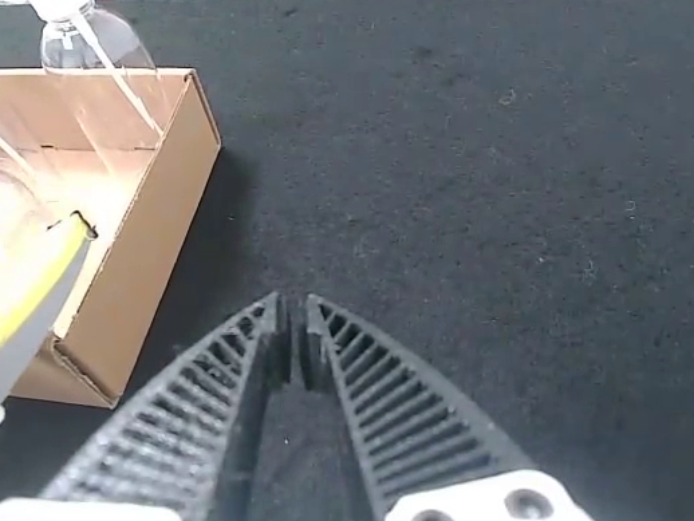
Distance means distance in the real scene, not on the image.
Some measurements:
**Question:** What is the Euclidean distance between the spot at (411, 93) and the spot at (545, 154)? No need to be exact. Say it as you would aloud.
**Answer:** Eighty-four millimetres

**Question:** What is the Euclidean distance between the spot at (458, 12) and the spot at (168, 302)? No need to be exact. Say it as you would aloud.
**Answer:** Two hundred forty-eight millimetres

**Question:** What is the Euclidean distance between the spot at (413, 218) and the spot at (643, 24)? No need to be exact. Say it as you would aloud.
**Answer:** One hundred eighty-five millimetres

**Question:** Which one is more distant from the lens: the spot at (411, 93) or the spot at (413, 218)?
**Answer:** The spot at (411, 93)

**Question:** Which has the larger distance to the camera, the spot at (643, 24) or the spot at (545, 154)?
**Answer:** The spot at (643, 24)

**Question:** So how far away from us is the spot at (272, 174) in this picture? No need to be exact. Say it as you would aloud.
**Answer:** Three hundred eight millimetres

